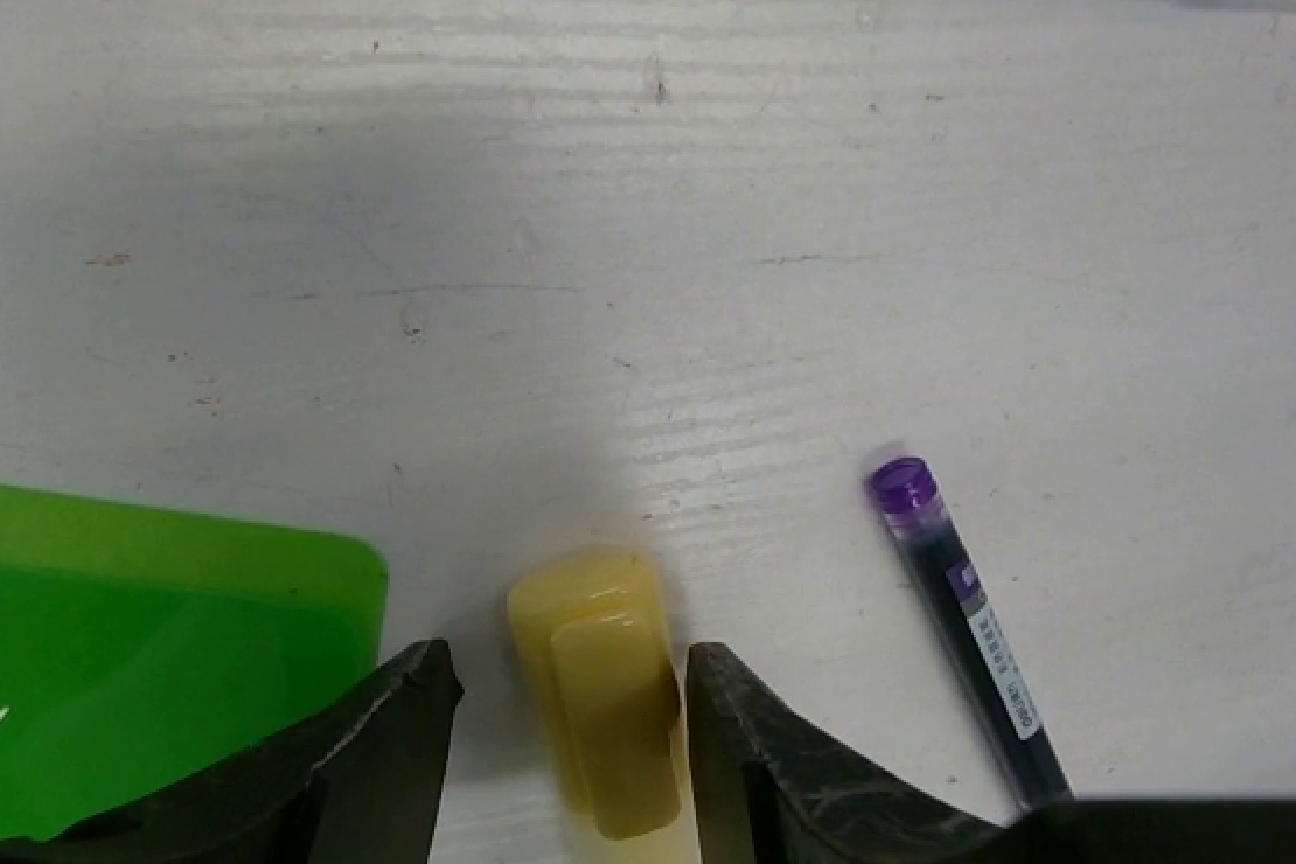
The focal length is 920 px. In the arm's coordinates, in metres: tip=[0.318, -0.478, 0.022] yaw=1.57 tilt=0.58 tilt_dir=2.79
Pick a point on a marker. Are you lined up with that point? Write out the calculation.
Marker: at (902, 489)
Spot straight below the gripper: (564, 660)
Error right in the picture ≈ 0.054 m
Error up in the picture ≈ 0.027 m
Picture right, in the arm's axes = (cos(yaw), sin(yaw)) = (cos(1.57), sin(1.57)) = (0.001, 1.000)
Picture up, in the arm's axes = (-sin(yaw), cos(yaw)) = (-1.000, 0.001)
Move = error right × picture right + error up × picture up = 0.054 × (0.001, 1.000) + 0.027 × (-1.000, 0.001) = (-0.027, 0.054) m
Goal = tip + move = (0.318, -0.478) + (-0.027, 0.054) = (0.291, -0.424) m
Distance to move = √((-0.027)² + 0.054²) = 0.060 m
Lined up (within 0.02 m)? 0.060 ≥ 0.02, so no
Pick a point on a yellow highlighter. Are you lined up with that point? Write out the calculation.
Yellow highlighter: at (584, 617)
Spot straight below the gripper: (564, 660)
Error right in the picture ≈ 0.001 m
Error up in the picture ≈ 0.011 m
Picture right, in the arm's axes = (cos(yaw), sin(yaw)) = (cos(1.57), sin(1.57)) = (0.001, 1.000)
Picture up, in the arm's axes = (-sin(yaw), cos(yaw)) = (-1.000, 0.001)
Move = error right × picture right + error up × picture up = 0.001 × (0.001, 1.000) + 0.011 × (-1.000, 0.001) = (-0.011, 0.001) m
Goal = tip + move = (0.318, -0.478) + (-0.011, 0.001) = (0.307, -0.477) m
Distance to move = √((-0.011)² + 0.001²) = 0.011 m
Lined up (within 0.02 m)? 0.011 < 0.02, so yes
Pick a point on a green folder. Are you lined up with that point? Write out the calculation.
Green folder: at (71, 652)
Spot straight below the gripper: (564, 660)
Error right in the picture ≈ -0.076 m
Error up in the picture ≈ 0.006 m
Picture right, in the arm's axes = (cos(yaw), sin(yaw)) = (cos(1.57), sin(1.57)) = (0.001, 1.000)
Picture up, in the arm's axes = (-sin(yaw), cos(yaw)) = (-1.000, 0.001)
Move = error right × picture right + error up × picture up = -0.076 × (0.001, 1.000) + 0.006 × (-1.000, 0.001) = (-0.006, -0.076) m
Goal = tip + move = (0.318, -0.478) + (-0.006, -0.076) = (0.312, -0.554) m
Distance to move = √((-0.006)² + (-0.076)²) = 0.076 m
Lined up (within 0.02 m)? 0.076 ≥ 0.02, so no
